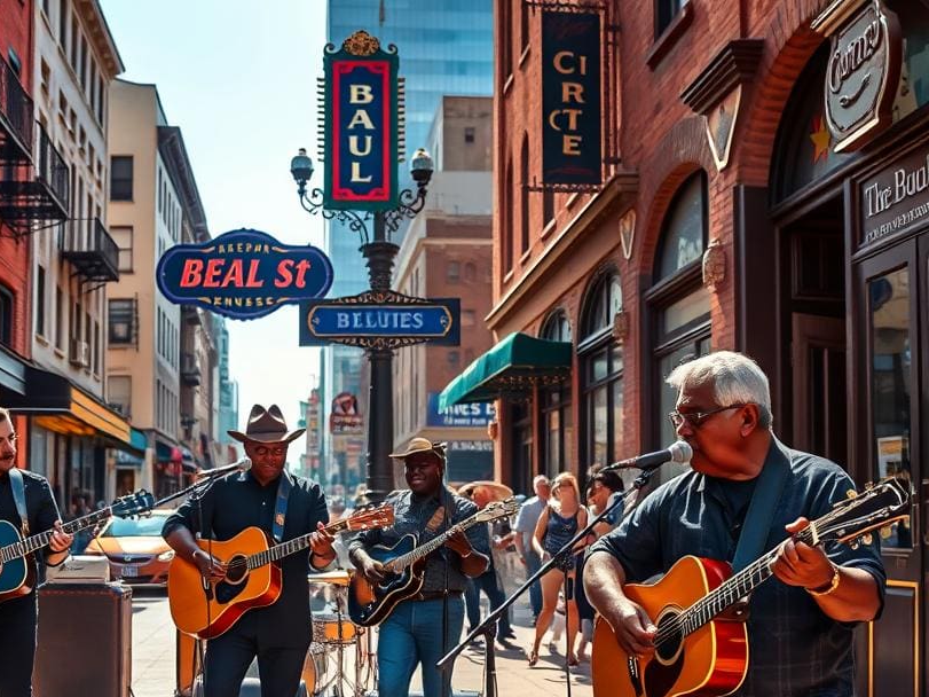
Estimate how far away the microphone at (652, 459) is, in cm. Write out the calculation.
Opposite edges: (602, 470), (685, 441)
Actual size parallel to the image plane ≈ 35.2 cm
Apparent size = √((685 − 602)² + (470 − 441)²) = 88 px
Focal length ≈ 1200 px
Depth = focal length × actual size / apparent size = 1200 × 35.2 / 88 = 480.0 cm
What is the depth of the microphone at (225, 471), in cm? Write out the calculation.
Opposite edges: (195, 479), (250, 462)
Actual size parallel to the image plane ≈ 30.9 cm
Apparent size = √((250 − 195)² + (479 − 462)²) = 58 px
Depth = focal length × actual size / apparent size = 1200 × 30.9 / 58 = 639.3 cm
